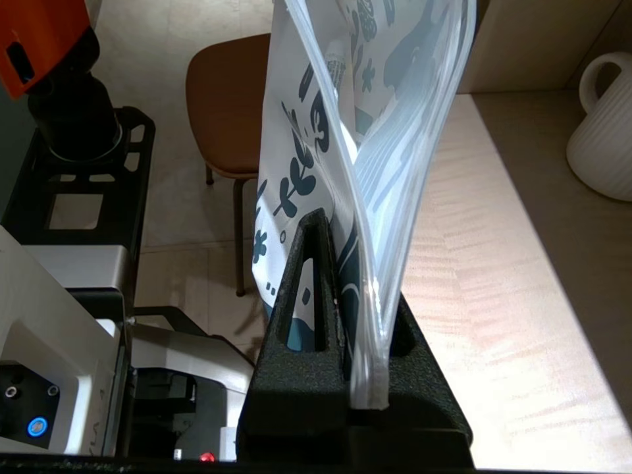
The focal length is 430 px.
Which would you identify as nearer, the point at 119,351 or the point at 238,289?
the point at 119,351

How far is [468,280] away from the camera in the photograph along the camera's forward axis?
1.123 ft

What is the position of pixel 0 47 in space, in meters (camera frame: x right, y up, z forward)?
(-0.295, 0.177, 0.377)

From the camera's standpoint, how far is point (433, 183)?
395 mm

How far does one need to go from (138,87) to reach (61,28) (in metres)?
1.463

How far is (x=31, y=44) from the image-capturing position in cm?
37.7

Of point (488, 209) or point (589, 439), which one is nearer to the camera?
point (589, 439)

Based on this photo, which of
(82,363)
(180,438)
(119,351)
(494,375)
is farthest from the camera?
(180,438)

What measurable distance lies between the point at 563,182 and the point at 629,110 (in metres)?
0.080

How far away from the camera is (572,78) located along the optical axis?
46.7 cm

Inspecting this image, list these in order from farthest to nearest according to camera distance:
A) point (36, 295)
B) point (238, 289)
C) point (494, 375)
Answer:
point (238, 289) → point (494, 375) → point (36, 295)

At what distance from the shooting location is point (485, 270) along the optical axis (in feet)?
1.140

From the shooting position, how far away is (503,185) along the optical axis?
15.67 inches

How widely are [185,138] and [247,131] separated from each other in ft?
2.582

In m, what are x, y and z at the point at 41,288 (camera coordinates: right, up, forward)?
(-0.181, -0.034, 0.269)

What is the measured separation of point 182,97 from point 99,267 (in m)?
1.389

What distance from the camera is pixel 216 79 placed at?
3.061 feet

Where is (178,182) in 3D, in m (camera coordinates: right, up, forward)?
(-0.469, 0.185, 1.416)

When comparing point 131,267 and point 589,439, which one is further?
point 131,267

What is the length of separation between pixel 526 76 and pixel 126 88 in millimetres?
1648

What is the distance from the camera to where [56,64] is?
0.403 meters

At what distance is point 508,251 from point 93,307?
1.329 feet

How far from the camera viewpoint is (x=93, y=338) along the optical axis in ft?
1.183
